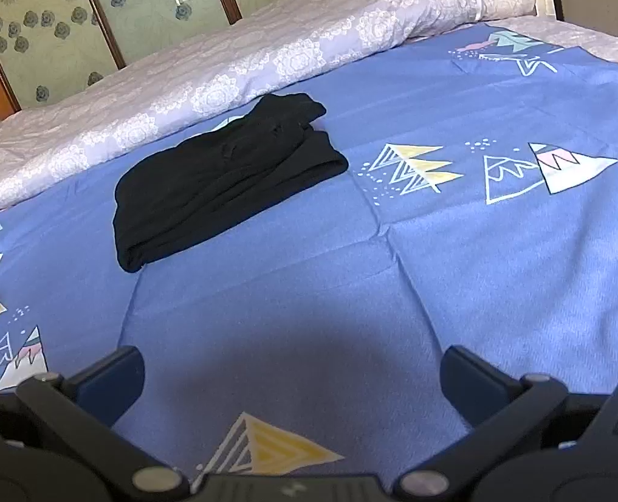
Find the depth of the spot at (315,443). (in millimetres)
240 millimetres
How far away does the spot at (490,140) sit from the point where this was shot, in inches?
18.5 inches
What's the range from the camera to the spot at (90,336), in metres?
0.401 metres
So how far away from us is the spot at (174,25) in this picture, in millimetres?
2090 millimetres
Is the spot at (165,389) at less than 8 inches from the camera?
no
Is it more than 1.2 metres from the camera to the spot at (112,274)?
no
